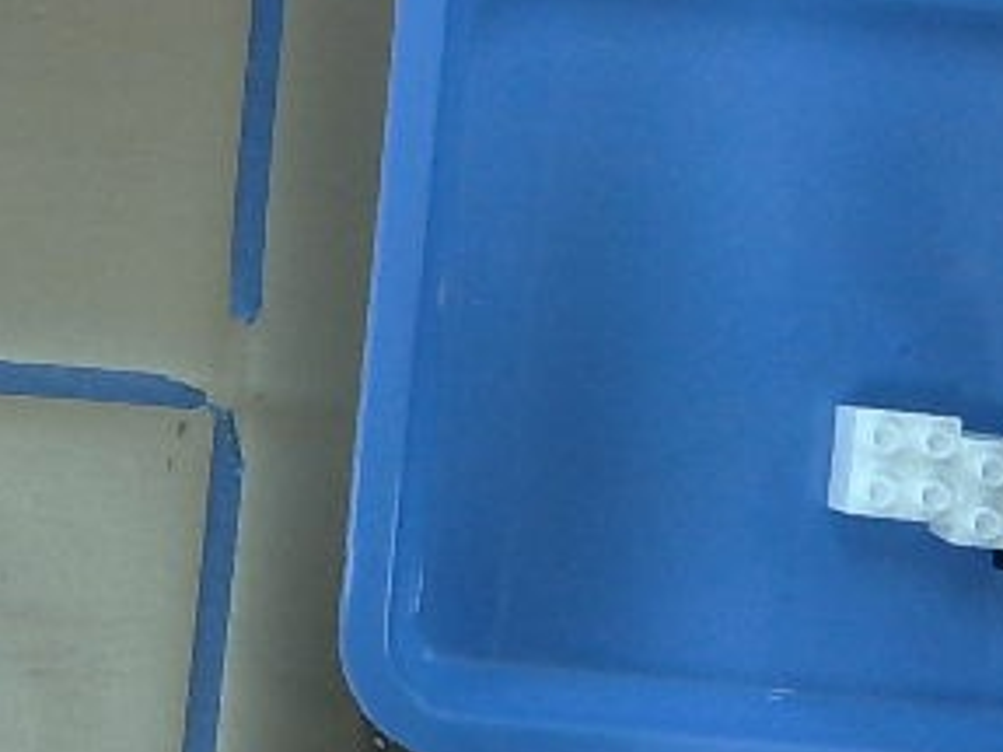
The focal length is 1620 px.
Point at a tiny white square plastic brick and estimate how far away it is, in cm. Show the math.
Position in the image: (903, 463)
Endpoints: (937, 537), (957, 417)
Span in the image = √((957 − 937)² + (537 − 417)²) = 122 px
True span ≈ 3.7 cm
Distance = focal length × true span ÷ span in the image = 1620 × 3.7 ÷ 122 = 49.1 cm
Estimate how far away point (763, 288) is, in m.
0.50
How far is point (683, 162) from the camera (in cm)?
50.4
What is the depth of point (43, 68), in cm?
50.1
